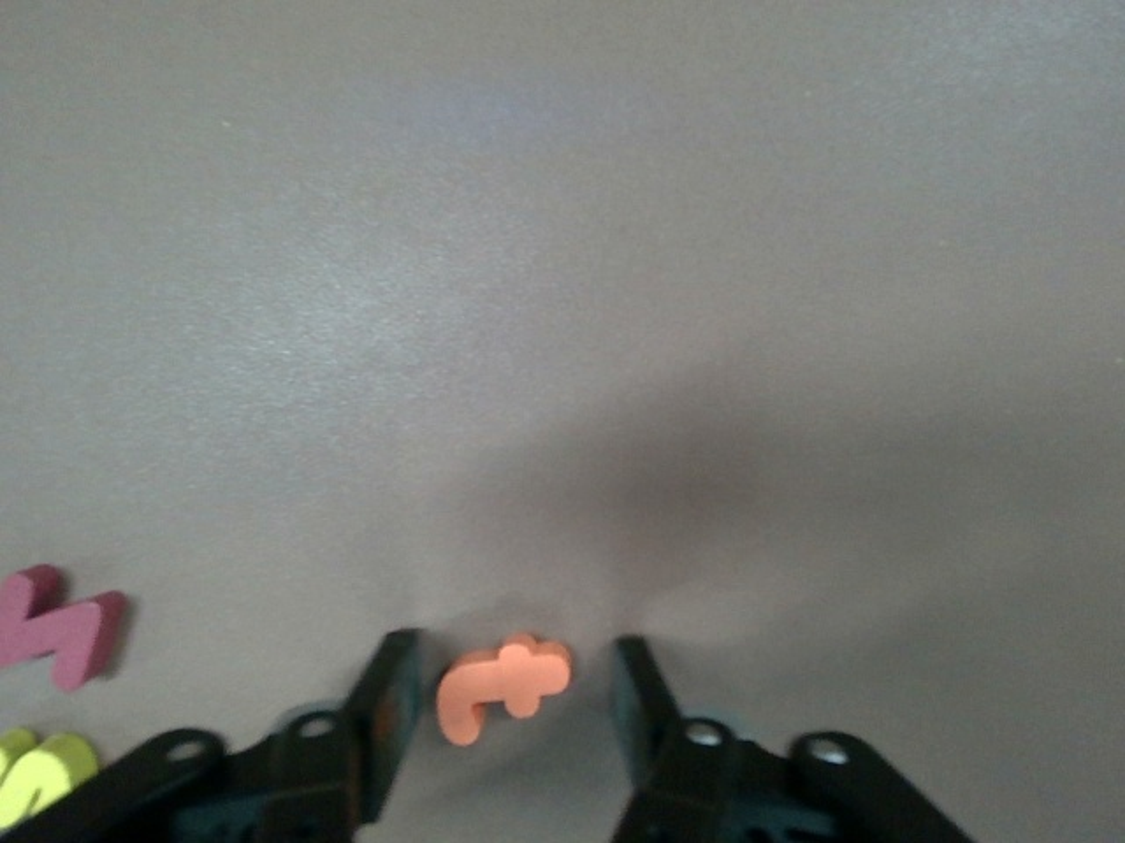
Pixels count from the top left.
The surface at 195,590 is 0.0 cm above the table.
